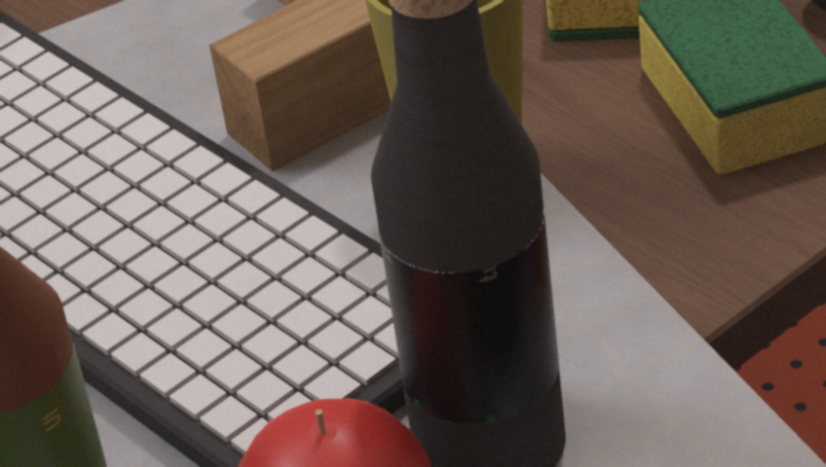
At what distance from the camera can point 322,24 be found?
3.538 ft

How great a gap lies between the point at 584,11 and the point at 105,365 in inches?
11.62

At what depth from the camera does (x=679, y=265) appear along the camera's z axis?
1010 millimetres

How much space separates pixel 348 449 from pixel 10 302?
0.129 metres

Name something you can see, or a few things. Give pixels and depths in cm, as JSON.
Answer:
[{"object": "block", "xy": [299, 79], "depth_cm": 106.7}]

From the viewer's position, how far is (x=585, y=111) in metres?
1.096

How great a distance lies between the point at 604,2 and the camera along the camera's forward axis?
1.120 meters

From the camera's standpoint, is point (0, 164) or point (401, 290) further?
point (0, 164)

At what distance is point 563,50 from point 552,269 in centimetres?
15.5

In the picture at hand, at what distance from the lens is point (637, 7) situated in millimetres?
1121

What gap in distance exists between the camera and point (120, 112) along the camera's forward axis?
1105 mm

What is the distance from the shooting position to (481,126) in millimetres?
823

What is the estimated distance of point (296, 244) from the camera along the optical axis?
1023 mm

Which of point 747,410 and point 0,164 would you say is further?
point 0,164

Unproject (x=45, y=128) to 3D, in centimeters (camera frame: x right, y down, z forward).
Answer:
(-16.8, -4.8, 110.6)

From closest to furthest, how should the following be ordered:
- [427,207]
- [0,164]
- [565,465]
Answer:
[427,207] < [565,465] < [0,164]

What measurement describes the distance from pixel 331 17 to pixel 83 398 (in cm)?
27.3

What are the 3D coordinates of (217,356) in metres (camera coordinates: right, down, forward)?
(-0.079, 0.050, 0.974)
